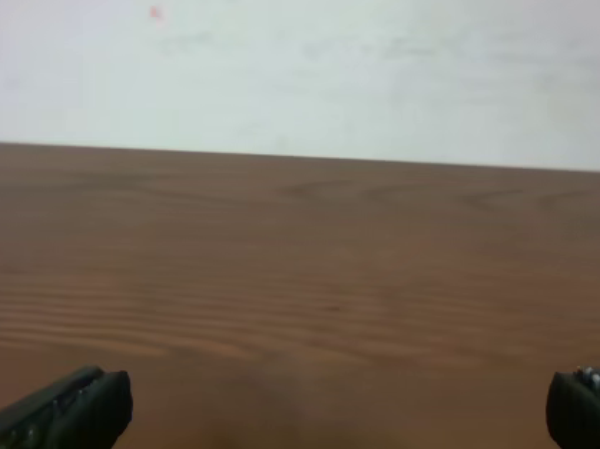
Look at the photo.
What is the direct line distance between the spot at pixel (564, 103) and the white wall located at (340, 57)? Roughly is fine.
29 centimeters.
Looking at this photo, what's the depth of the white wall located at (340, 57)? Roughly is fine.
55 centimeters.
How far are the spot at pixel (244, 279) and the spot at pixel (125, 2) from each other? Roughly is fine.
37 centimeters.
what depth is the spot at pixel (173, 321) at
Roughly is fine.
35 centimeters.
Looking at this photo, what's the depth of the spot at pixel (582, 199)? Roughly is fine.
53 centimeters.
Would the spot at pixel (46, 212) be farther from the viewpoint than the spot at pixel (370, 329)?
Yes.
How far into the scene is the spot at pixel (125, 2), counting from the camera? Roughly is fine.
54 centimeters.
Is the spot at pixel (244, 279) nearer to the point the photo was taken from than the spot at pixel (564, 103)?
Yes.
